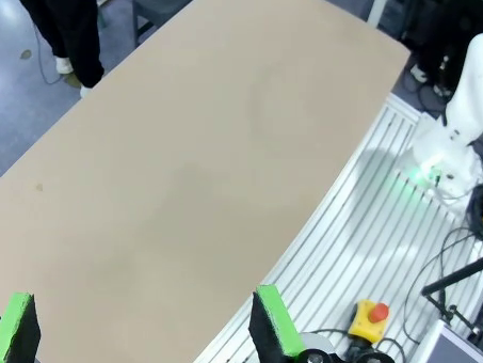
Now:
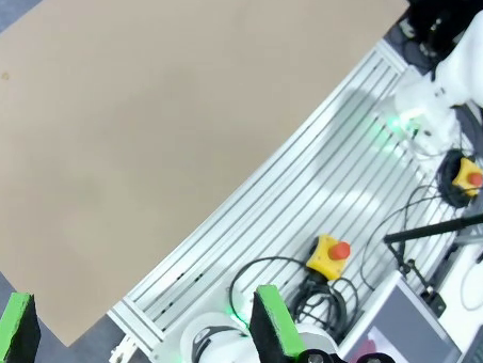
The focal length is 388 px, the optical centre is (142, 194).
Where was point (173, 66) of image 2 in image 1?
[194, 162]
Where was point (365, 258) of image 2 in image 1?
[406, 315]
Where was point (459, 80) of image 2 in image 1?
[469, 116]
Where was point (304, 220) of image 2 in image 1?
[342, 289]
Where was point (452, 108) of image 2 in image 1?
[469, 145]
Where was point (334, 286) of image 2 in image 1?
[378, 348]
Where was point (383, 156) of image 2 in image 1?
[410, 210]
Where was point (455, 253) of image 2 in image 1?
out of view
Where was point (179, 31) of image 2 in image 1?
[196, 127]
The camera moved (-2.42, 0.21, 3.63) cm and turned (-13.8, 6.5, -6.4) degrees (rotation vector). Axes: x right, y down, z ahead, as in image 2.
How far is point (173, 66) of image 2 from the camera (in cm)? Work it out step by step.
Same point in image 1: (194, 162)
Lens distortion: small
Without the rotation = (194, 162) rotated by (13.8, -6.5, 6.4) degrees = (160, 69)
Shift in x = 160 - 173 = -13 px
Pixels from centre = 160 - 142 = 18 px
Depth = (focal length * move right - pixels from centre * move ahead) / shift = (388 * (-2.42) - 18 * 3.63) / (-13) = (-938.96 - 65.34) / (-13) = -1004.3 / (-13) = 77.3 cm
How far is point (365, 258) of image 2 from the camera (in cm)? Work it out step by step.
Same point in image 1: (406, 315)
Lens distortion: too large to triangulate
Estimated depth ≈ 82.3 cm
